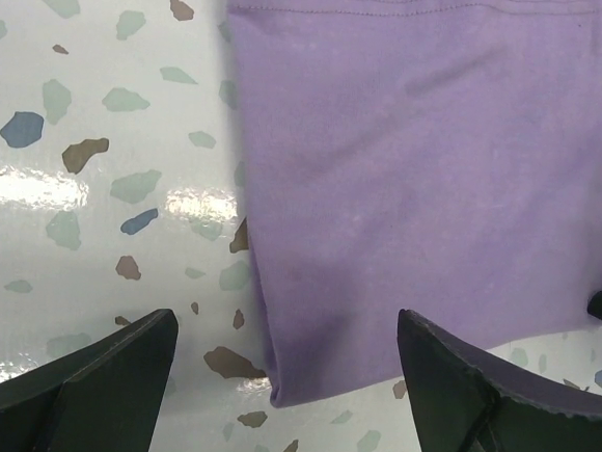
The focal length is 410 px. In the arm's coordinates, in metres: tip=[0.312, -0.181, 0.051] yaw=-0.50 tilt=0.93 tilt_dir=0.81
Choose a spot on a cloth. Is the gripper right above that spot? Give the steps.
Cloth: pixel (427, 135)
Spot straight below the gripper: (261, 310)
Gap right in the image ≈ 0.091 m
Gap up in the image ≈ 0.092 m
Image right, in the arm's axes = (cos(yaw), sin(yaw)) = (cos(-0.50), sin(-0.50)) = (0.878, -0.479)
Image up, in the arm's axes = (-sin(yaw), cos(yaw)) = (0.479, 0.878)
Move = gap right × image right + gap up × image up = 0.091 × (0.878, -0.479) + 0.092 × (0.479, 0.878) = (0.124, 0.037) m
Target = tip + move = (0.312, -0.181) + (0.124, 0.037) = (0.436, -0.144) m
Length of the move = √(0.124² + 0.037²) = 0.129 m
Lined up (within 0.02 m)? 0.129 ≥ 0.02, so no
